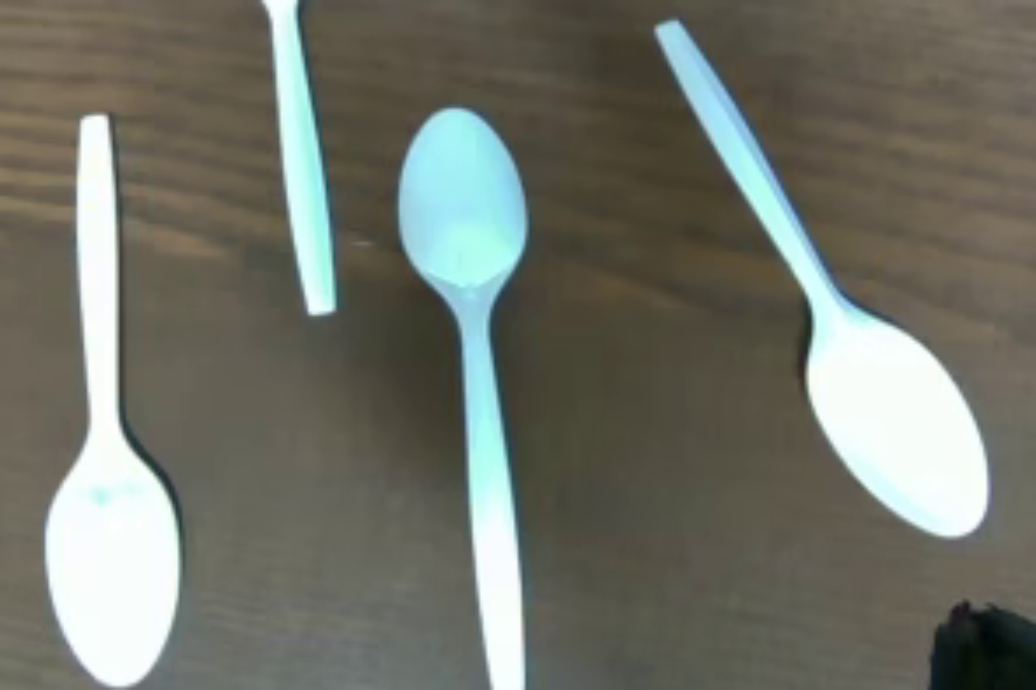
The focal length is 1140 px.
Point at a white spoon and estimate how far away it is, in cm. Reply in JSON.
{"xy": [110, 527], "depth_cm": 31.8}
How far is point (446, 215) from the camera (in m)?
0.34
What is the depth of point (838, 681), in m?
0.29
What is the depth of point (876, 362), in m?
0.30
